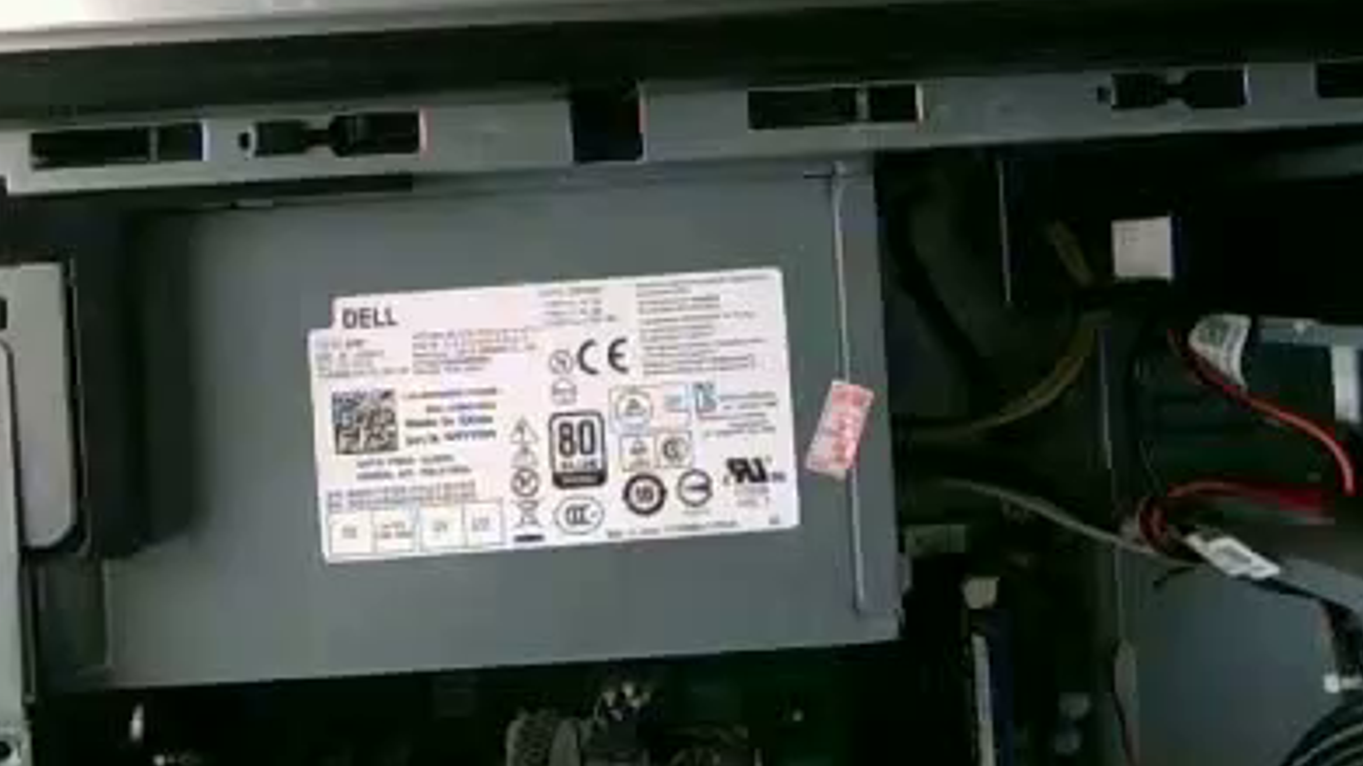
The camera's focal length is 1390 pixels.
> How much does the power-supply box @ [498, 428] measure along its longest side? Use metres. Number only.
0.124
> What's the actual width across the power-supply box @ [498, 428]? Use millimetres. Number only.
78
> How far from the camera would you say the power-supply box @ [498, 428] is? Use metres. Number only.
0.224
